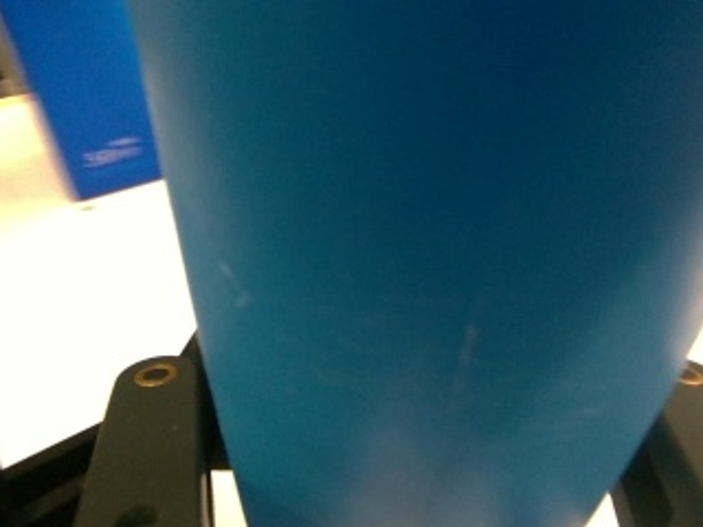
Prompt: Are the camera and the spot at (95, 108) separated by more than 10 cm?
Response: Yes

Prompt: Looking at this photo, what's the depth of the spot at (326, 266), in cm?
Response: 4.6

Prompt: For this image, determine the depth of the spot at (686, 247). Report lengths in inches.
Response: 1.8

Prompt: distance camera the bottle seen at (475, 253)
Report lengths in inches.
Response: 1.7

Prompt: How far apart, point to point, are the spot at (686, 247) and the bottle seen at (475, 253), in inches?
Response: 0.8

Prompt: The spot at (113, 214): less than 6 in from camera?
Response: No

